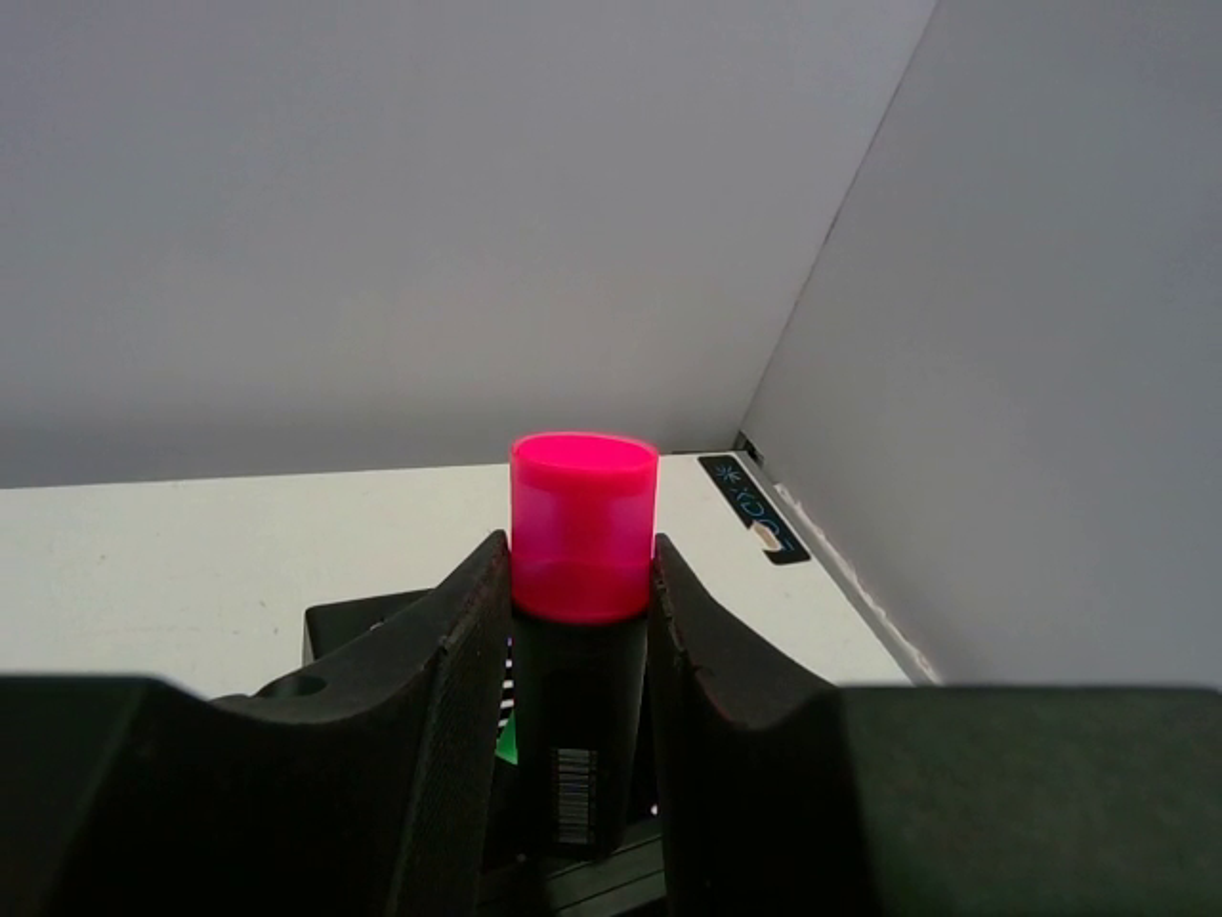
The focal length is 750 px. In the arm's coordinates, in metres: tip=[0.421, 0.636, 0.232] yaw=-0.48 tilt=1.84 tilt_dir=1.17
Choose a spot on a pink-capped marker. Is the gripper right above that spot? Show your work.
Pink-capped marker: at (583, 575)
Going straight down, the gripper lands at: (579, 553)
Error right in the picture ≈ -0.002 m
Error up in the picture ≈ -0.017 m
Picture right, in the arm's axes = (cos(yaw), sin(yaw)) = (cos(-0.48), sin(-0.48)) = (0.887, -0.462)
Picture up, in the arm's axes = (-sin(yaw), cos(yaw)) = (0.462, 0.887)
Move = error right · picture right + error up · picture up = -0.002 · (0.887, -0.462) + (-0.017) · (0.462, 0.887) = (-0.010, -0.014) m
Goal = tip + move = (0.421, 0.636) + (-0.010, -0.014) = (0.411, 0.622) m
Distance to move = √((-0.010)² + (-0.014)²) = 0.017 m
Lined up (within 0.02 m)? 0.017 < 0.02, so yes
